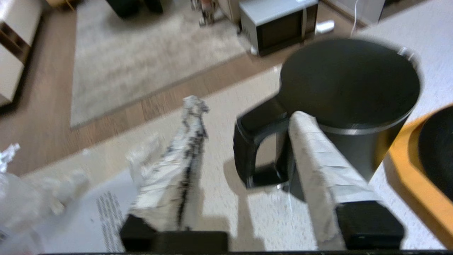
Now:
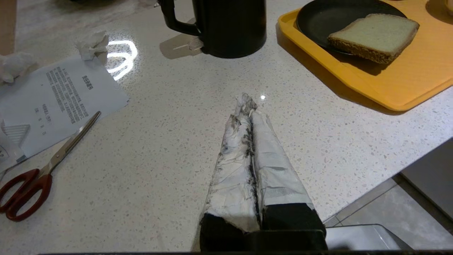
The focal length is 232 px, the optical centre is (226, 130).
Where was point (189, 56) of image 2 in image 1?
[263, 193]
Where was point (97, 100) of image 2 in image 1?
out of view
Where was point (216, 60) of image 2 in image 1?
[301, 207]
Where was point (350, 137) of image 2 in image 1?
out of view
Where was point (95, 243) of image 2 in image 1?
out of view
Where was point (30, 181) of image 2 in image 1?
out of view
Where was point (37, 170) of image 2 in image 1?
out of view
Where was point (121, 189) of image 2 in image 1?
out of view
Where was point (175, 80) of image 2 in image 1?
[249, 240]
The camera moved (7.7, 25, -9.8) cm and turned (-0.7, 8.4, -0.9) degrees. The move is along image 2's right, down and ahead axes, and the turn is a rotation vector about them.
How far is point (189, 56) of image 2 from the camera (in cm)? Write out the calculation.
In image 1: (263, 193)
Lens distortion: small
Corrected for the turn = (263, 193) rotated by (0.7, -8.4, 0.9) degrees = (228, 190)
Disparity in y = 190 - 56 = 134 px
Pixels from centre = 190 - 130 = 60 px
Depth = (focal length · move down - pixels from centre · move ahead) / disparity = (232 · 25 - 60 · (-9.8)) / 134 = (5800 - (-588)) / 134 = 6388 / 134 = 47.7 cm
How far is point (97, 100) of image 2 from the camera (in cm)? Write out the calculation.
In image 1: out of view, so can't triangulate
Estimated depth ≈ 43.3 cm
